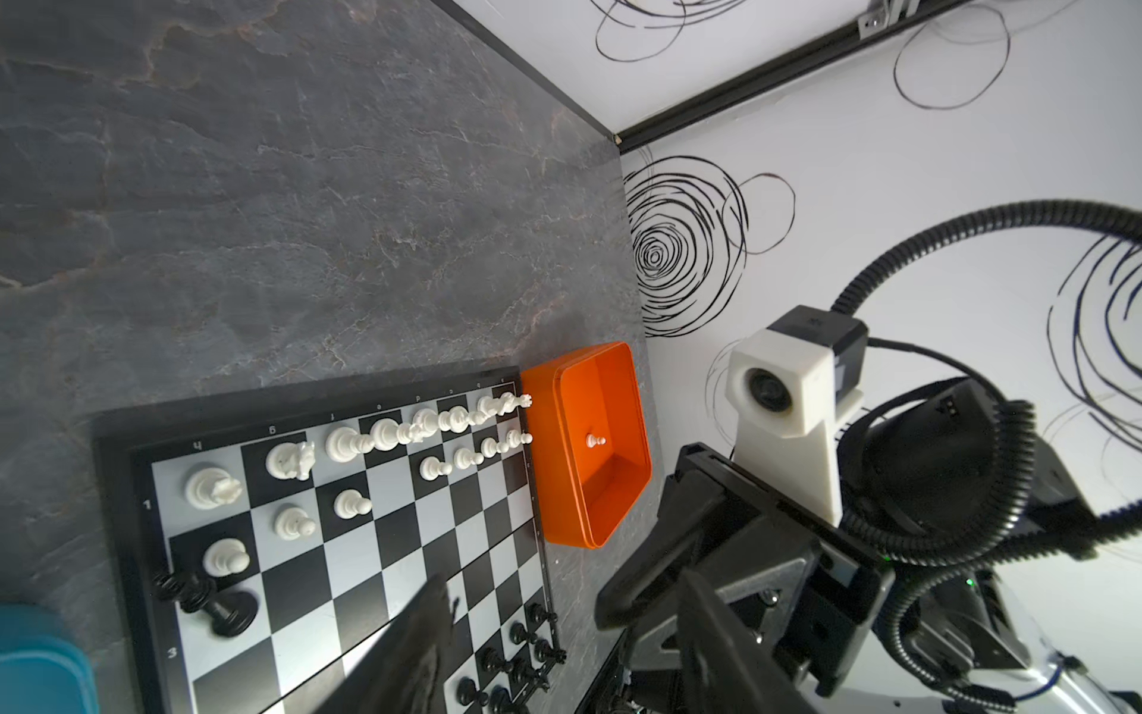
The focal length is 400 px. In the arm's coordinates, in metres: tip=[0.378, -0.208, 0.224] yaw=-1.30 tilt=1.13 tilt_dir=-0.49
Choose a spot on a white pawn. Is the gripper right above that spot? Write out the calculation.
White pawn: at (228, 559)
Spot straight below the gripper: (236, 533)
Error right in the picture ≈ -0.005 m
Error up in the picture ≈ -0.010 m
Picture right, in the arm's axes = (cos(yaw), sin(yaw)) = (cos(-1.30), sin(-1.30)) = (0.267, -0.964)
Picture up, in the arm's axes = (-sin(yaw), cos(yaw)) = (0.964, 0.267)
Move = error right × picture right + error up × picture up = -0.005 × (0.267, -0.964) + (-0.010) × (0.964, 0.267) = (-0.011, 0.002) m
Target = tip + move = (0.378, -0.208) + (-0.011, 0.002) = (0.367, -0.206) m
Length of the move = √((-0.011)² + 0.002²) = 0.011 m
Lined up (within 0.02 m)? 0.011 < 0.02, so yes
